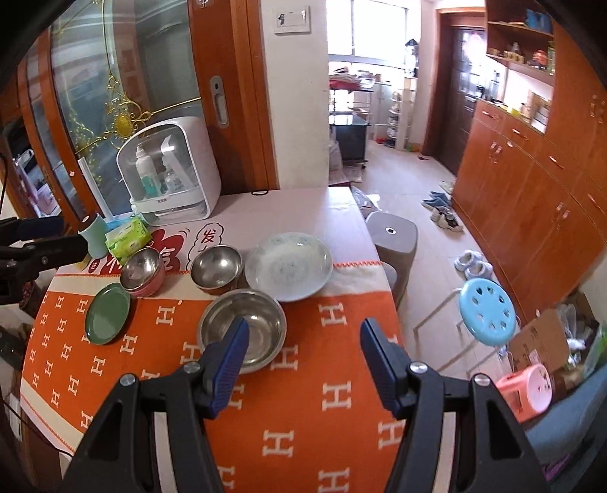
Of pixel (274, 343) and pixel (263, 175), the one nearer the lens is pixel (274, 343).
From where the picture was taken, pixel (317, 94) is about 48.7cm away.
The camera is separated from pixel (230, 215) by 62.0cm.
Of the two, pixel (452, 355) and pixel (422, 137), the one nearest the camera is pixel (452, 355).
Relative to the camera, pixel (434, 365) sits at a depth of 95.7cm.
